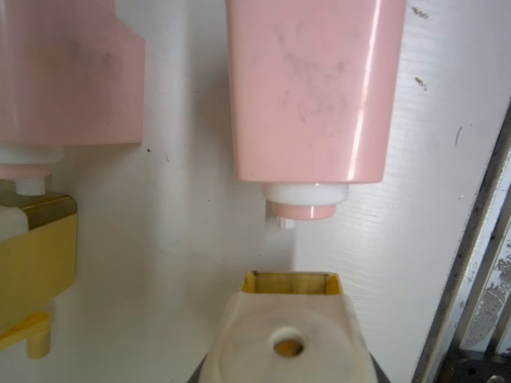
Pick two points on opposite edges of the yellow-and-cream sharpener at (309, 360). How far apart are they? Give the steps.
Physical size ~ 4.5 cm
Edges: (205, 360), (371, 360)
Size in pixels = 371 - 205 = 166 px
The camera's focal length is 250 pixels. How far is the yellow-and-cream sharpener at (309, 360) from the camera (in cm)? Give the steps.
Distance = focal length * physical size / size in pixels = 250 * 4.5 / 166 = 6.8 cm
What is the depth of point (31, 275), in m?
0.134
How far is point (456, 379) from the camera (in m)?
0.190
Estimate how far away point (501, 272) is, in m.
0.180
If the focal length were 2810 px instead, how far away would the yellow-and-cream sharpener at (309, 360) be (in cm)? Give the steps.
Distance = focal length * physical size / size in pixels = 2810 * 4.5 / 166 = 76.2 cm
